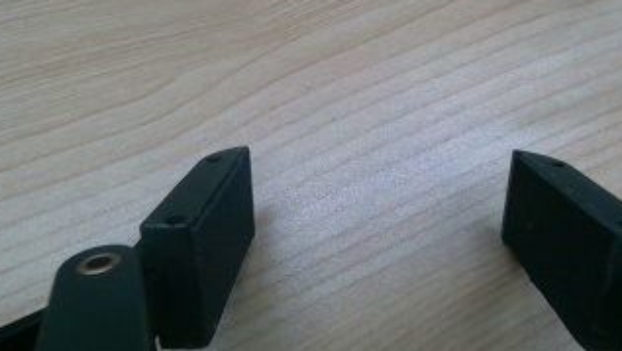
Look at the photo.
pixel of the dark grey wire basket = No dark grey wire basket in this image.
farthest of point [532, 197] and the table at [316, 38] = The table at [316, 38].
